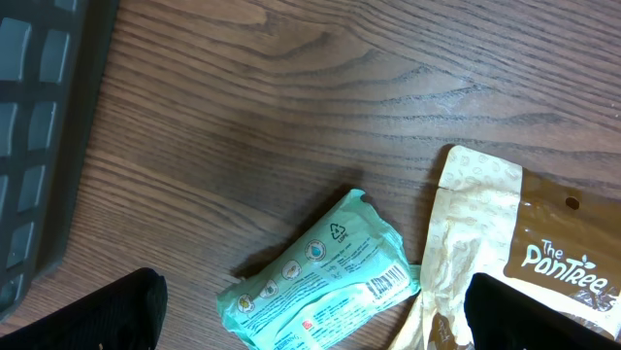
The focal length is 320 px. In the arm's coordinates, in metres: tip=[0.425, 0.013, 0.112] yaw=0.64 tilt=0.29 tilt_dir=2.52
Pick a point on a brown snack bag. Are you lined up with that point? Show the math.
Brown snack bag: pixel (522, 229)
Where the gripper would land: (326, 194)
Gap right in the image ≈ 0.110 m
Gap up in the image ≈ -0.010 m
Image right, in the arm's axes = (cos(yaw), sin(yaw)) = (cos(0.64), sin(0.64)) = (0.802, 0.597)
Image up, in the arm's axes = (-sin(yaw), cos(yaw)) = (-0.597, 0.802)
Move = gap right * image right + gap up * image up = 0.110 * (0.802, 0.597) + (-0.010) * (-0.597, 0.802) = (0.094, 0.058) m
Goal = tip + move = (0.425, 0.013) + (0.094, 0.058) = (0.519, 0.071) m
Length of the move = sqrt(0.094^2 + 0.058^2) = 0.110 m
Lined up (within 0.02 m)? 0.110 >= 0.02, so no
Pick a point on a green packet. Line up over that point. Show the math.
Green packet: pixel (342, 275)
Where the gripper would land: (326, 194)
Gap right in the image ≈ 0.012 m
Gap up in the image ≈ -0.046 m
Image right, in the arm's axes = (cos(yaw), sin(yaw)) = (cos(0.64), sin(0.64)) = (0.802, 0.597)
Image up, in the arm's axes = (-sin(yaw), cos(yaw)) = (-0.597, 0.802)
Move = gap right * image right + gap up * image up = 0.012 * (0.802, 0.597) + (-0.046) * (-0.597, 0.802) = (0.037, -0.030) m
Goal = tip + move = (0.425, 0.013) + (0.037, -0.030) = (0.462, -0.017) m
Length of the move = sqrt(0.037^2 + (-0.030)^2) = 0.048 m
Lined up to begin with (within 0.02 m)? 0.048 >= 0.02, so no
